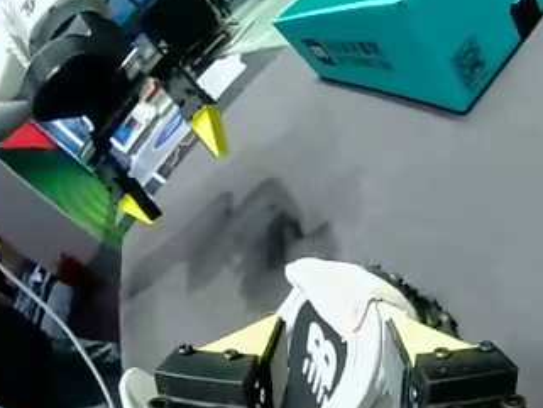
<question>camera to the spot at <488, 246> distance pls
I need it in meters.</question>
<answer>0.229 m</answer>
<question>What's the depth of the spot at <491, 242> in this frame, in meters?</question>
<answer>0.229 m</answer>
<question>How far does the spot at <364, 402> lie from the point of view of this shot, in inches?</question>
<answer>6.1 in</answer>
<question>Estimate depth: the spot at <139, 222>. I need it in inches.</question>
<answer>38.1 in</answer>
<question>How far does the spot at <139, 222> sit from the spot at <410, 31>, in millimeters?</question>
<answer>876 mm</answer>
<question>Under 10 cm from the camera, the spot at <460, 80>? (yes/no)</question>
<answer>no</answer>
